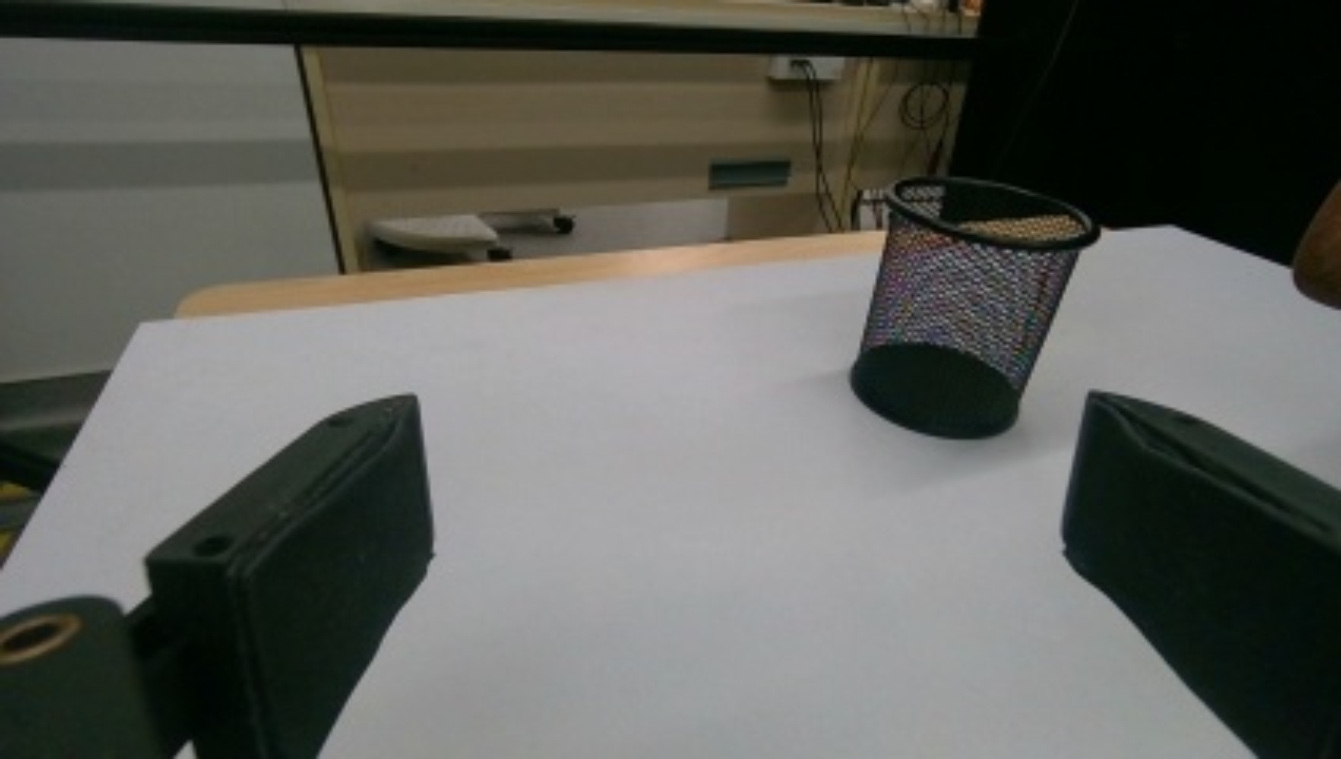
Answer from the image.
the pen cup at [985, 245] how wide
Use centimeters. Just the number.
7.4
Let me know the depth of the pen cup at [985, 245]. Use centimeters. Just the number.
26.9
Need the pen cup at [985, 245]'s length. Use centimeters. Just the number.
12.5
